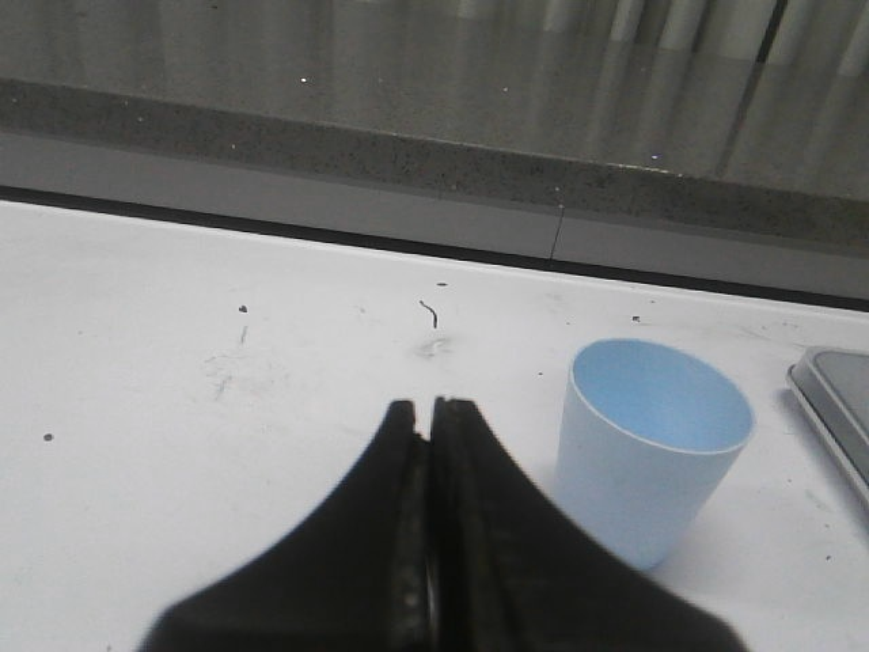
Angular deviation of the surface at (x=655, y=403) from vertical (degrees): 13
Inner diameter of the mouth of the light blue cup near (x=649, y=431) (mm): 72
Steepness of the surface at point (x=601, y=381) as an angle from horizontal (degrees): 80
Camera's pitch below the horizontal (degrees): 33
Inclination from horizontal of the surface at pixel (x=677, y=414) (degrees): 78
